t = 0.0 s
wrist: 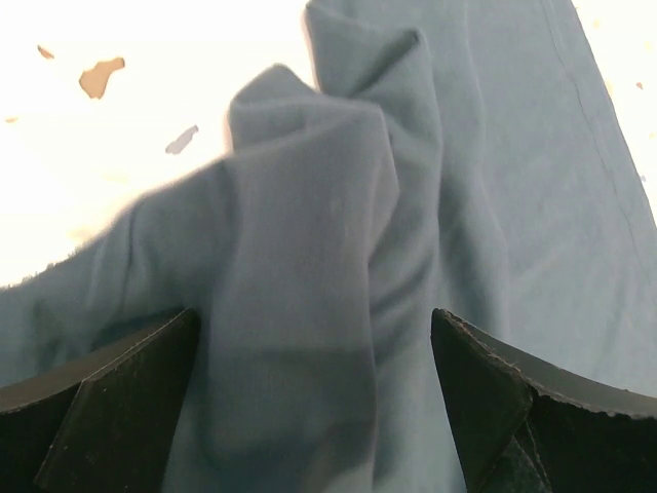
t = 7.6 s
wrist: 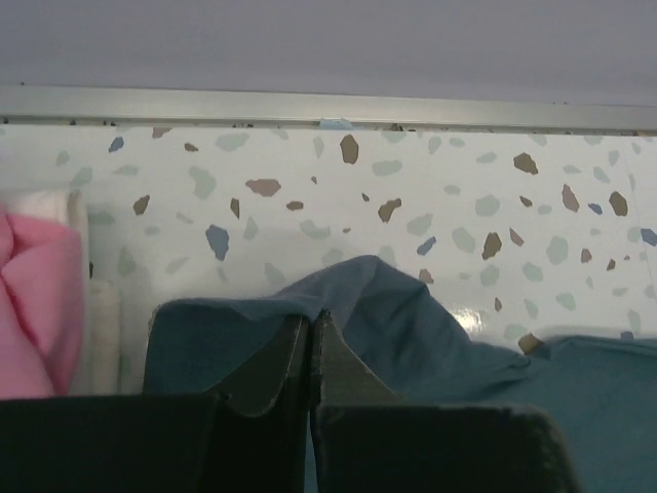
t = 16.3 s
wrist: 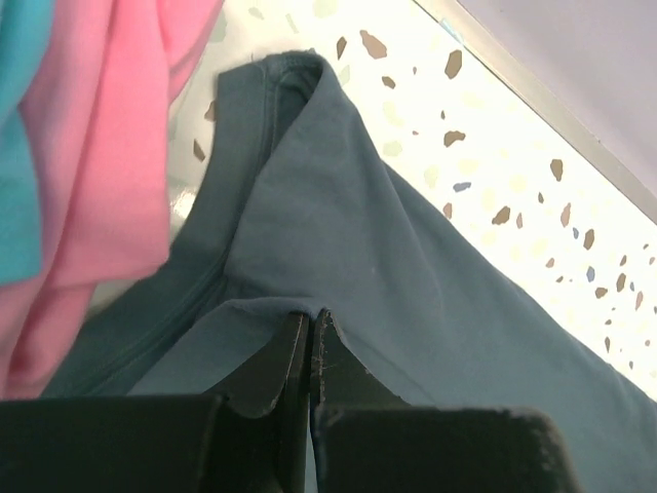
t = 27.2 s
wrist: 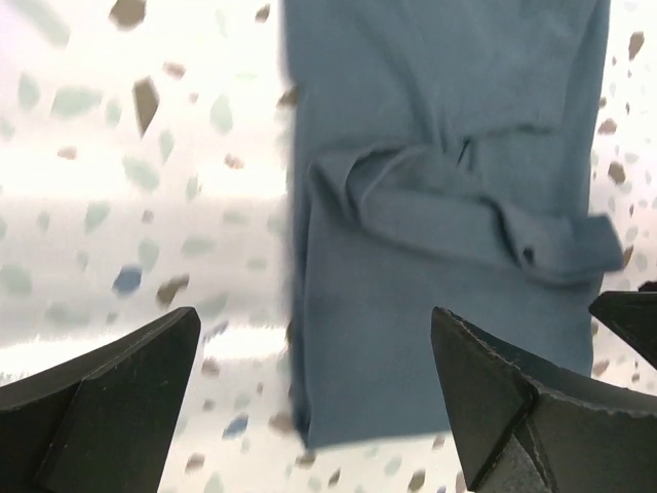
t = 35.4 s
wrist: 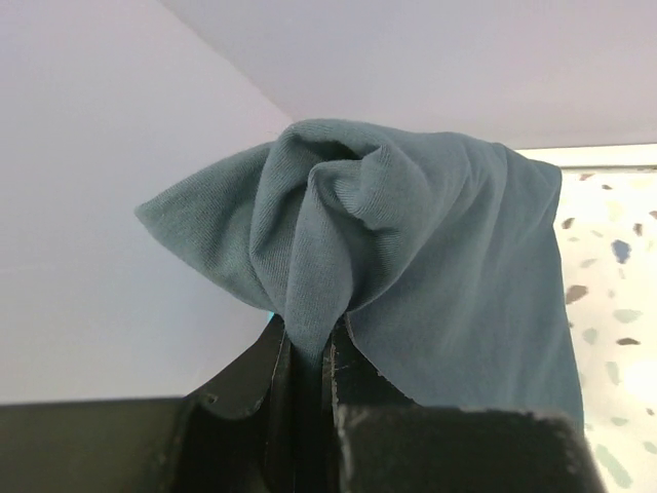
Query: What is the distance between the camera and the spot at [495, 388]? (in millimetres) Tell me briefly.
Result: Estimated at 179 millimetres.
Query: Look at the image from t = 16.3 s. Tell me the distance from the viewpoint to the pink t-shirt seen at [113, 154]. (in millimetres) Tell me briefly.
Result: 122 millimetres from the camera.
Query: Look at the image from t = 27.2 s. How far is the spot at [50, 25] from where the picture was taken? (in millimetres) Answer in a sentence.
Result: It's roughly 186 millimetres from the lens.
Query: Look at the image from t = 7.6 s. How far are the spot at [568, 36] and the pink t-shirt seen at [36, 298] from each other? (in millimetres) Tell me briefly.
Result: Close to 312 millimetres.
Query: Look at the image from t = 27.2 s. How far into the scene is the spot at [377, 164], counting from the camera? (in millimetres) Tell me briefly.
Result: About 228 millimetres.
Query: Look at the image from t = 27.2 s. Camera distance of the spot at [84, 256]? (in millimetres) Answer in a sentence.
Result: It's about 199 millimetres away.
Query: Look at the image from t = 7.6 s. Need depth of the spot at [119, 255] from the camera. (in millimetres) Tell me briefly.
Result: 225 millimetres or so.
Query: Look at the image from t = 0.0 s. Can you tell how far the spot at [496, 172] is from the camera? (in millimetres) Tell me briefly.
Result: Approximately 218 millimetres.
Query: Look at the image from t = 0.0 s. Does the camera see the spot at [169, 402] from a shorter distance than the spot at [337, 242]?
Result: Yes
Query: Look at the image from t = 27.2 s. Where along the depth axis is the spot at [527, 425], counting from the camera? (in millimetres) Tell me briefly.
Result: Somewhere near 77 millimetres.
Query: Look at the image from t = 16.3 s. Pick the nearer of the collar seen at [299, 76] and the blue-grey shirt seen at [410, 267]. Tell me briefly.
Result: Closer: the collar
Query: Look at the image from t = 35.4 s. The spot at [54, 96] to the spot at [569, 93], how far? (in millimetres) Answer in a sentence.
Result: I'd say 403 millimetres.
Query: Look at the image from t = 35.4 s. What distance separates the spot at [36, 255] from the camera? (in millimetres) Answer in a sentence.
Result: That's 291 millimetres.
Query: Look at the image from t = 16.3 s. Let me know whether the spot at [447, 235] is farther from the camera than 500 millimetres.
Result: No
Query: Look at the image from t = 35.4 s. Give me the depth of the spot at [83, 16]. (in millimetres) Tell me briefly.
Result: 301 millimetres from the camera.
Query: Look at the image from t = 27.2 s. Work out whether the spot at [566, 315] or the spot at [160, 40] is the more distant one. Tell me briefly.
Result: The spot at [566, 315].
